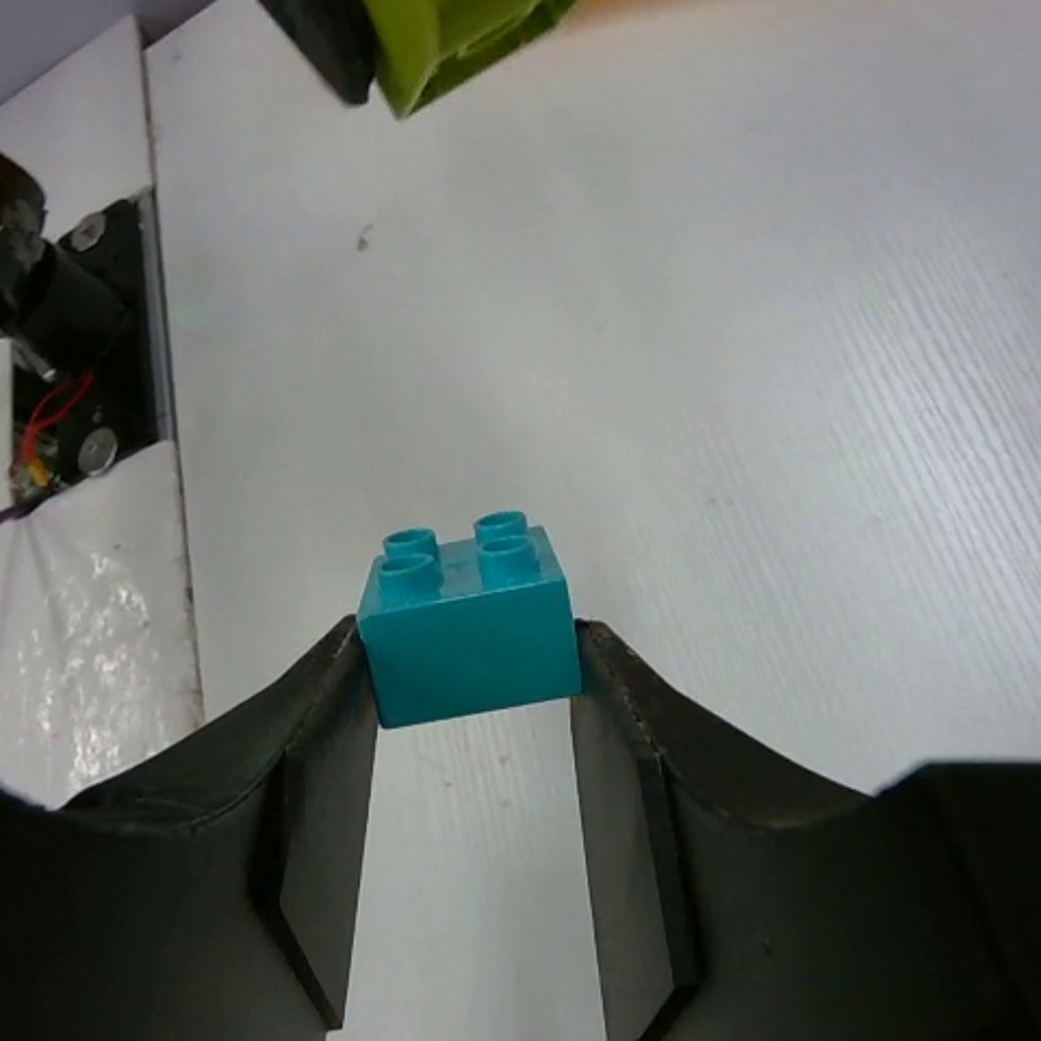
Using the usual image convention with the origin at the top-left corner, which has a greater row index: the teal lego @ (465,623) or the lime green lego @ (434,42)?
Answer:
the teal lego
Scanning this photo from top to bottom, which of the lime green lego @ (434,42) or the teal lego @ (465,623) do you reach last?
Answer:
the teal lego
